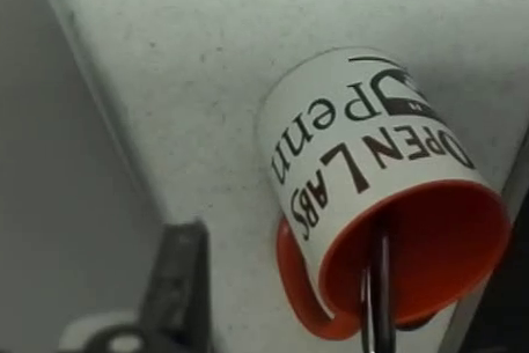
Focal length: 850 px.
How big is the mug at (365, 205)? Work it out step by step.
Physical size ≈ 12.6 cm
Opposite edges: (283, 77), (435, 313)
Size in the image = sqrt((435 - 283)^2 + (313 - 77)^2) = 281 px
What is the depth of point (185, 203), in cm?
42.8
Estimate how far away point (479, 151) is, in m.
0.463
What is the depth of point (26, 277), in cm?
40.3
